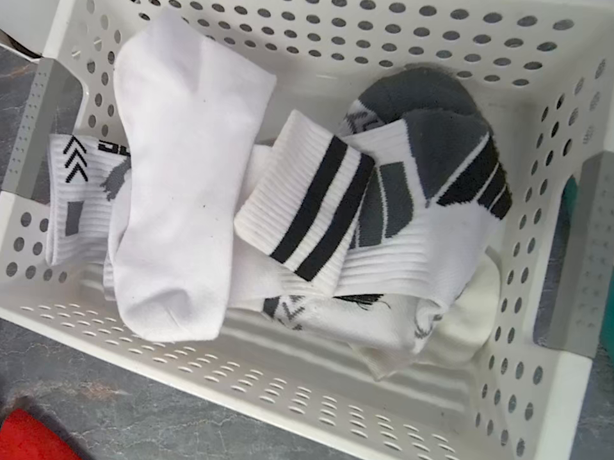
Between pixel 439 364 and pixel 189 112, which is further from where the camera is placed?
pixel 439 364

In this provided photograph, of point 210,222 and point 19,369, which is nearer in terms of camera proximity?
point 210,222

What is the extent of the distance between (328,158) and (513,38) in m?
0.107

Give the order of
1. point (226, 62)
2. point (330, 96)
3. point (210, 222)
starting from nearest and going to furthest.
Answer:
point (210, 222) < point (226, 62) < point (330, 96)

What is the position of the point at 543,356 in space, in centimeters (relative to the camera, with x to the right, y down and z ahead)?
(9.6, 5.1, 20.5)

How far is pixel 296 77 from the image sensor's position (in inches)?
12.02

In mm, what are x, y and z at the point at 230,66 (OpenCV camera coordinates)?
(-46, -87, 248)

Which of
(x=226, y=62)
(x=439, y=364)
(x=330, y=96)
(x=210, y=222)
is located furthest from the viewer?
(x=330, y=96)

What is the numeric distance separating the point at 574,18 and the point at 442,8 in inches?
2.17

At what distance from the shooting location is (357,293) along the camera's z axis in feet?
0.797

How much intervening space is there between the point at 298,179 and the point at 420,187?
6.1 cm

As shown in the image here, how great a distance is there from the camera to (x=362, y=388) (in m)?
0.268

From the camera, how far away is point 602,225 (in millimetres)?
201

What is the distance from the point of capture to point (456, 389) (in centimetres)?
26.7

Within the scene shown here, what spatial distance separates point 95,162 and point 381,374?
0.706 ft

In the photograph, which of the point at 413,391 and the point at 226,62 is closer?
the point at 226,62

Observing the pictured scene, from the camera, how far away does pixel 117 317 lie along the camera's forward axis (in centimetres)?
27.1

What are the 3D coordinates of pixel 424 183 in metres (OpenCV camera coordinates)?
(0.055, -0.021, 0.233)

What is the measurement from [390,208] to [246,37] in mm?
141

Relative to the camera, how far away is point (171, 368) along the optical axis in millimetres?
213

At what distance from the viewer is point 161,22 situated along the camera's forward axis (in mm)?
229

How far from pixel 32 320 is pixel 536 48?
0.963ft

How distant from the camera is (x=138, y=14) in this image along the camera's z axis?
278 millimetres
